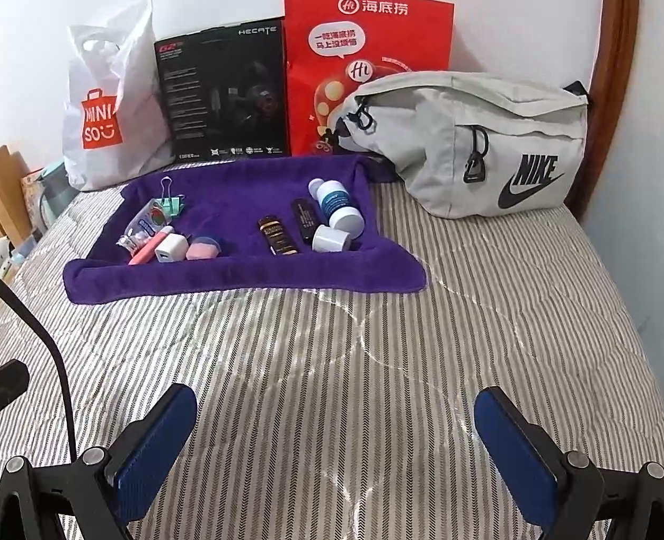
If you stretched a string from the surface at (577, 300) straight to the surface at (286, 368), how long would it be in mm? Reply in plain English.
Straight-line distance, the surface at (577, 300) to the surface at (286, 368): 330 millimetres.
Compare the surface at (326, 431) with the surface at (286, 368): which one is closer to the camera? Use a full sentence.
From the camera's viewpoint, the closer of the surface at (326, 431) and the surface at (286, 368) is the surface at (326, 431).
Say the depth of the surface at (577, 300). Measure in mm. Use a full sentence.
Measured from the camera, the surface at (577, 300) is 300 millimetres away.
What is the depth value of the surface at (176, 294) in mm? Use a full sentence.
The surface at (176, 294) is at a depth of 309 millimetres.
